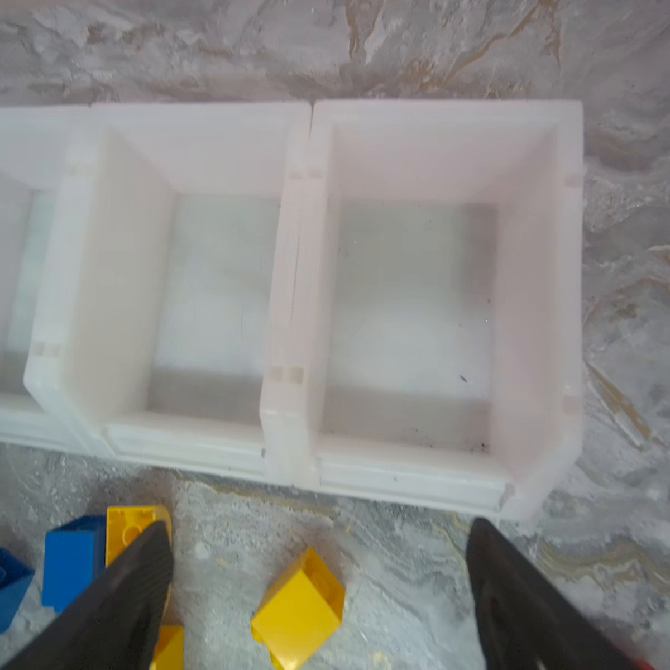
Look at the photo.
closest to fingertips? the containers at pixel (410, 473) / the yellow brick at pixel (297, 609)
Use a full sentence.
Of the containers at pixel (410, 473) and the yellow brick at pixel (297, 609), the one with less distance to the fingertips is the containers.

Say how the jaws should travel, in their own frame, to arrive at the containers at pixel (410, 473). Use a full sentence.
Using the gripper's own axes, the move from the fingertips to the containers at pixel (410, 473) is 0.047 m to the right, 0.055 m down and 0.075 m forward.

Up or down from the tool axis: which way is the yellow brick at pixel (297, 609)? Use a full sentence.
In the tool frame, pointing straight at the yellow brick at pixel (297, 609) requires the gripper to move down.

